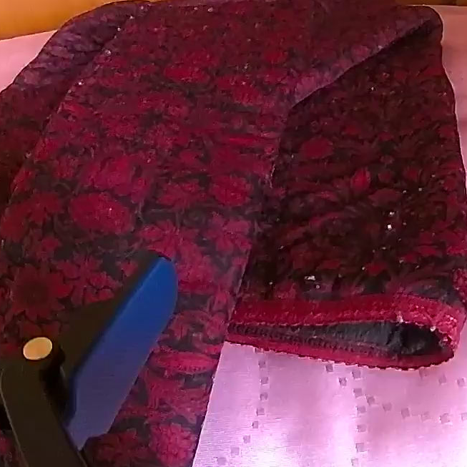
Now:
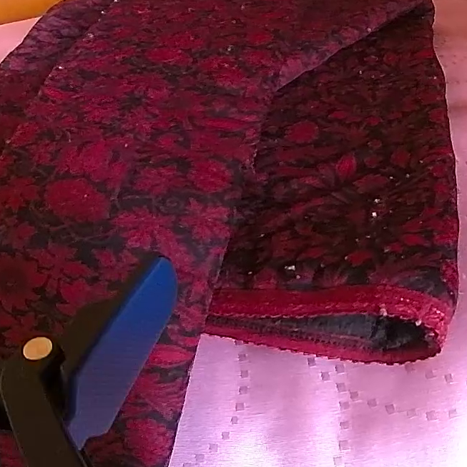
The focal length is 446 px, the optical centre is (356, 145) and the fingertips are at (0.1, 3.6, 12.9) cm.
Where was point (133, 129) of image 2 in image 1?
[155, 145]
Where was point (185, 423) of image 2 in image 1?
[208, 428]
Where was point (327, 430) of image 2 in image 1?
[345, 433]
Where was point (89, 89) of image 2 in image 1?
[108, 105]
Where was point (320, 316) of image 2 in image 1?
[338, 324]
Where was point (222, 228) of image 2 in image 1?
[244, 241]
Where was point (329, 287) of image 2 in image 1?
[346, 297]
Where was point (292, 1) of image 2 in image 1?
[304, 20]
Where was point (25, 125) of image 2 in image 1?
[46, 140]
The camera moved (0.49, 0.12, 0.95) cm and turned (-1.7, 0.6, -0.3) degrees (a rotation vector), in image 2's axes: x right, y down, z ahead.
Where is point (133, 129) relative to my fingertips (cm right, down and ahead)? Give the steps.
In image 1: (155, 145)
Lens distortion: too large to triangulate
Depth by eye ≈ 20.6 cm
Right of the camera ≈ -11.3 cm
Down from the camera ≈ -0.8 cm
From the fingertips = (right, down, depth) - fingertips = (-11.3, -0.8, 20.6) - (0.1, 3.6, 12.9) = (-11.4, -4.4, 7.7) cm
If I closed now, would that point be between the fingertips? no
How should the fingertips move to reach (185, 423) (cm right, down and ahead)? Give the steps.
In image 1: (208, 428)
Lens distortion: too large to triangulate
Depth by eye ≈ 15.1 cm
Right of the camera ≈ -7.2 cm
Down from the camera ≈ 11.7 cm
From the fingertips = (right, down, depth) - fingertips = (-7.2, 11.7, 15.1) - (0.1, 3.6, 12.9) = (-7.3, 8.1, 2.2) cm
If I closed now, would that point be between the fingertips? no
